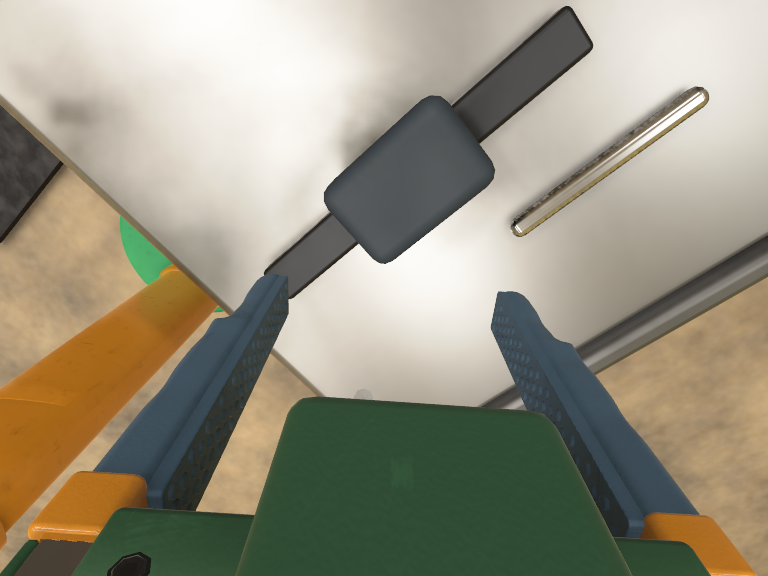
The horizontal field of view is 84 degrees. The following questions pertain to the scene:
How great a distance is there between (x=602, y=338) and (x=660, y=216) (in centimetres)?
10.0

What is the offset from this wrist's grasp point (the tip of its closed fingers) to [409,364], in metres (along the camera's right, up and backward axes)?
(0.019, -0.059, -0.194)

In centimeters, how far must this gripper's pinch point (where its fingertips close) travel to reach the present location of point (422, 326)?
18.2

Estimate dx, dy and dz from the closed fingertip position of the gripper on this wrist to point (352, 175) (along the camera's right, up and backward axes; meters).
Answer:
(-0.021, 0.069, -0.069)

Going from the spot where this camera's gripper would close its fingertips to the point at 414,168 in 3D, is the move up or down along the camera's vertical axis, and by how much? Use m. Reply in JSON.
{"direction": "up", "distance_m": 0.071}

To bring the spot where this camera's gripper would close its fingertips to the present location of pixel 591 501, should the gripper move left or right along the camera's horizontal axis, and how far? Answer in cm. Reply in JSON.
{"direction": "right", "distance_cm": 1.6}

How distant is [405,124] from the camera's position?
8.92 inches

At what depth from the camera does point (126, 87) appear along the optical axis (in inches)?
11.29

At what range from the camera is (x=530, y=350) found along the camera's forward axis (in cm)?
12.7

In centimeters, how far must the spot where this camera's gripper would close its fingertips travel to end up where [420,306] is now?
17.3

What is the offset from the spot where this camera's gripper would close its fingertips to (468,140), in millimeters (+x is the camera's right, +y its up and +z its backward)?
(42, 85, -59)

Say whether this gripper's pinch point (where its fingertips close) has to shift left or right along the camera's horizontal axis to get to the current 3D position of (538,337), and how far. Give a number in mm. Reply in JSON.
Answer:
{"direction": "right", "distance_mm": 45}

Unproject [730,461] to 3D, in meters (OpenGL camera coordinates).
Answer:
(1.103, -0.552, -1.355)

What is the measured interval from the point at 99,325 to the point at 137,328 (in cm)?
6.4

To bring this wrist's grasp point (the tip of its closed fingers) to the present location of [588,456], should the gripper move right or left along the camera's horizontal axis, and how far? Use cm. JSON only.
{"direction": "right", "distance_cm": 4.0}

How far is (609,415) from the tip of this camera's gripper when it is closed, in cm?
8.8

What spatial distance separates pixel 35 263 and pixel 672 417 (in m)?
1.938

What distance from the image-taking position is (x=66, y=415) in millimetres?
528

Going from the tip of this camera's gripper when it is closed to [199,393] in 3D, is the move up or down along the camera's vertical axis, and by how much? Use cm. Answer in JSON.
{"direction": "down", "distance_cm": 1.8}

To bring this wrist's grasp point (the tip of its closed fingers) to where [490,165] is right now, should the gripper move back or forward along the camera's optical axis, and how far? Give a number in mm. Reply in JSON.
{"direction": "forward", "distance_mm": 65}
